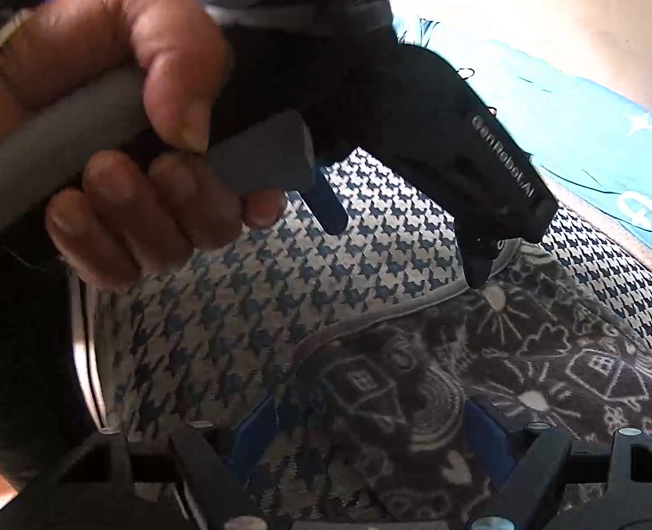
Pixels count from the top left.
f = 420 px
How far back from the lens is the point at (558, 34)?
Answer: 1086 mm.
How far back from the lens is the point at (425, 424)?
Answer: 156 mm.
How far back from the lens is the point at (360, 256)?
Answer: 296 mm.
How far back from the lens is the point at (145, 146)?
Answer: 110 mm.
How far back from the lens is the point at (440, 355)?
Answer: 195 mm.
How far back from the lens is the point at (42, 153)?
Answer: 93 mm.
